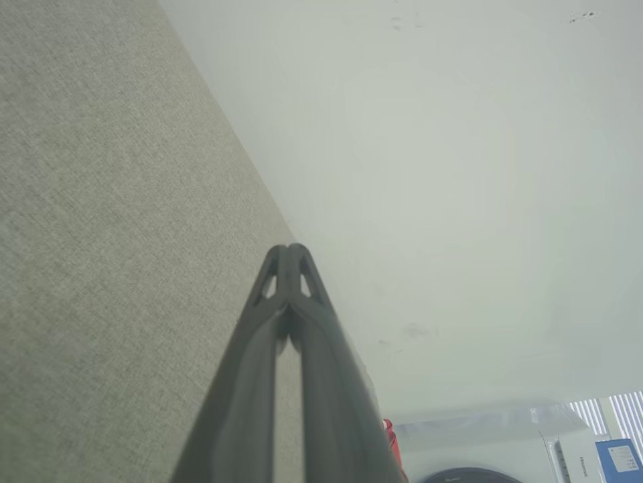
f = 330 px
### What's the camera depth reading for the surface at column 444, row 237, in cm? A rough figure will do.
about 71 cm

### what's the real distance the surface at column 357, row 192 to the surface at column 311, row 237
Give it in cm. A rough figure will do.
about 15 cm

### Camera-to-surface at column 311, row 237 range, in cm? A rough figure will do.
about 72 cm

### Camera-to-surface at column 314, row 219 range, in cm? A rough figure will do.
about 70 cm

